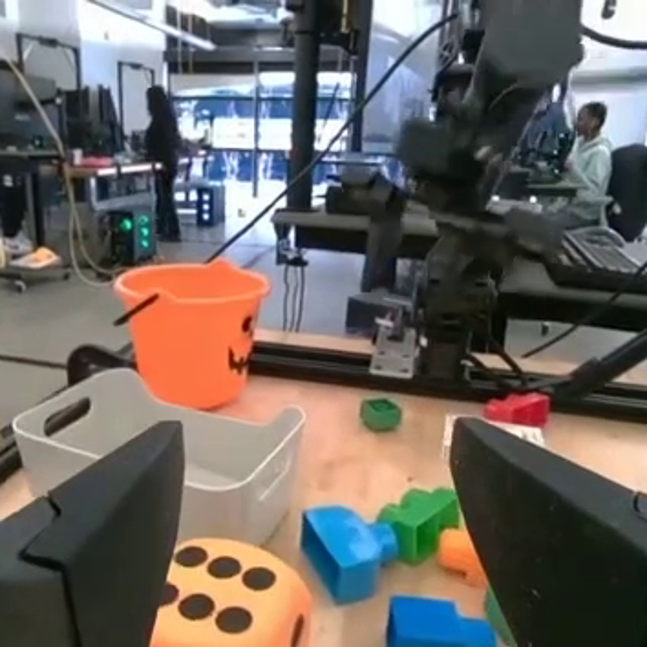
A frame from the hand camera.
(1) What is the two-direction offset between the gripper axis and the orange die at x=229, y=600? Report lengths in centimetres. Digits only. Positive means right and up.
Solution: [-2.4, -15.3]
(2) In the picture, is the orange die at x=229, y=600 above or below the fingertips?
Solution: below
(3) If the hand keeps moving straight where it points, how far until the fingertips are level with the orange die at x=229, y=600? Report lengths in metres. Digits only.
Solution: 0.118
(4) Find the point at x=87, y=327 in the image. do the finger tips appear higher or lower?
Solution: lower
